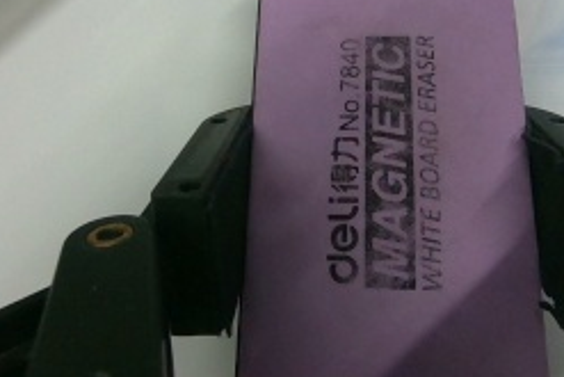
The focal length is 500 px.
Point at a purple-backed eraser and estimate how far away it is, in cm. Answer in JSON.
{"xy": [391, 314], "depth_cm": 7.6}
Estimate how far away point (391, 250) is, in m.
0.08
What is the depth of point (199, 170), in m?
0.07
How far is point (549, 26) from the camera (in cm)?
12.4
